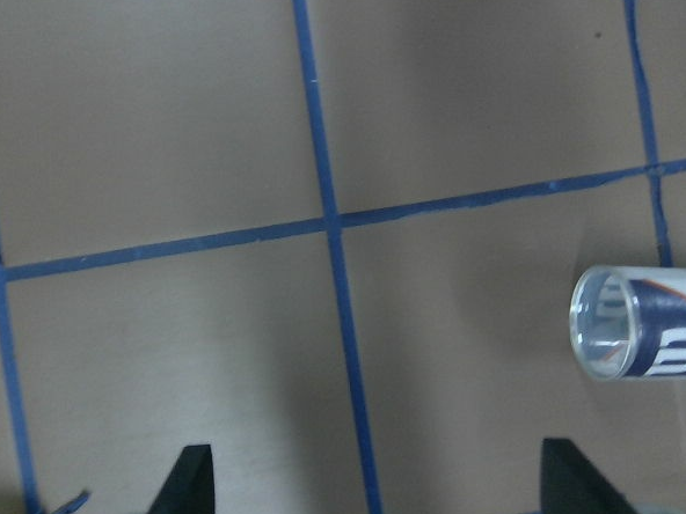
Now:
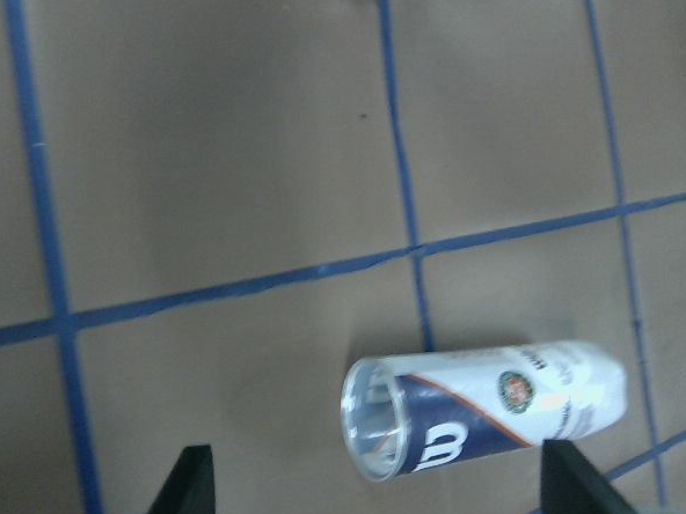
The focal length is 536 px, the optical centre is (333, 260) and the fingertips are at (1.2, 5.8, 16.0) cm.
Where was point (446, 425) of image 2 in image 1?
[683, 329]
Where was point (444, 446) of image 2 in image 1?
[680, 352]
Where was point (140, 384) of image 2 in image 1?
[389, 276]
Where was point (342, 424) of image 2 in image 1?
[570, 330]
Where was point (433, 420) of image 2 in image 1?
[669, 326]
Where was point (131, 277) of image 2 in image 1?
[382, 187]
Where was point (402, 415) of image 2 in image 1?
[634, 318]
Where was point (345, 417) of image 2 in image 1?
[574, 322]
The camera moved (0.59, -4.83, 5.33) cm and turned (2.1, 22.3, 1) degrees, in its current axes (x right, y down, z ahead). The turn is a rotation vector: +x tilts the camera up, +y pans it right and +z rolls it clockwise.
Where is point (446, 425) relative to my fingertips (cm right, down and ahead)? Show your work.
Same point in image 1: (683, 329)
Lens distortion: small
Without the rotation = (683, 329) rotated by (-2.1, -22.3, -1) degrees = (438, 334)
Disparity in y = 334 - 425 = -91 px
Pixels from centre = 334 - 260 = 74 px
Depth = (focal length * move down - pixels from centre * move ahead) / disparity = (536 * (-4.83) - 74 * 5.33) / (-91) = (-2588.88 - 394.42) / (-91) = -2983.3 / (-91) = 32.8 cm
Right of the camera = (x - centre x) * depth / focal length = (446 - 333) * 32.8 / 536 = 6.9 cm
Down from the camera = (y - centre y) * depth / focal length = (425 - 260) * 32.8 / 536 = 10.1 cm
Offset = (right, down, depth) - fingertips = (6.9, 10.1, 32.8) - (1.2, 5.8, 16.0) = (5.7, 4.3, 16.8) cm
Would closing now pinch that exact spot? no
